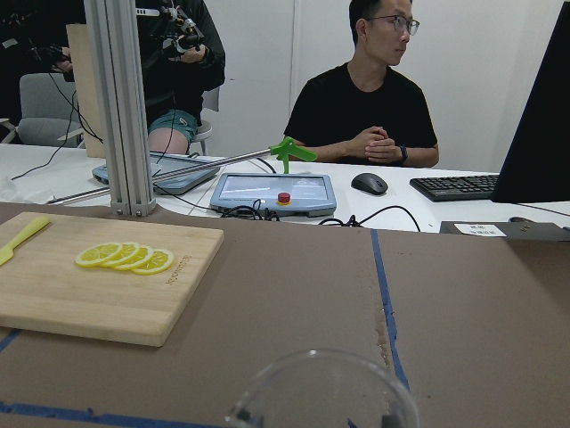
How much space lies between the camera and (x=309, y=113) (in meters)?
1.482

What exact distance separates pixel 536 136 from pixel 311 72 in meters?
1.909

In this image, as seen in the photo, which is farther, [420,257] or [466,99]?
[466,99]

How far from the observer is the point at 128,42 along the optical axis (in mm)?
574

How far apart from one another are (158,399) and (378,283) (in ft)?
0.988

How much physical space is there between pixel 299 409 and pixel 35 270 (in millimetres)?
370

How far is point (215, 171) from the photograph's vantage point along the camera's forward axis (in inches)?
46.30

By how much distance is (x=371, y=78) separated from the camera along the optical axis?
143.0cm

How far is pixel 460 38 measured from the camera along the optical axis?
7.533ft

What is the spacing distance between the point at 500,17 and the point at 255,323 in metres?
2.456

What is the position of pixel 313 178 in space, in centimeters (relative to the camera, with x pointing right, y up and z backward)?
(7.3, 9.2, -112.1)

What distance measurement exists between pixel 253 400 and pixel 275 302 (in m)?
0.145

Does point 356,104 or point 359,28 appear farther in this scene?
point 356,104

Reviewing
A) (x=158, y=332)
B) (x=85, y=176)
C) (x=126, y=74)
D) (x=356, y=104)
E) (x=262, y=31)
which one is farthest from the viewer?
(x=262, y=31)

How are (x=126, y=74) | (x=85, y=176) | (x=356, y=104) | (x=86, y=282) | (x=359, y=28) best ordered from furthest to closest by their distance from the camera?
(x=356, y=104), (x=359, y=28), (x=85, y=176), (x=126, y=74), (x=86, y=282)

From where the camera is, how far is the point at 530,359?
42.1 cm

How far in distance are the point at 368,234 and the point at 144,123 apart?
15.48 inches

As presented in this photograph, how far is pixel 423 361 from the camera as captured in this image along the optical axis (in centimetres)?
41.4

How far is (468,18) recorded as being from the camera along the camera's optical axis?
2251 mm

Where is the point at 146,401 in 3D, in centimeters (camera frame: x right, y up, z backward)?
(-12.2, -16.5, -35.9)

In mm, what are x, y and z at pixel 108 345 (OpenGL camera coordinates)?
(-181, -135, -419)

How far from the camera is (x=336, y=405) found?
0.352m

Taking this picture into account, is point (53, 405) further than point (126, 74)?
No
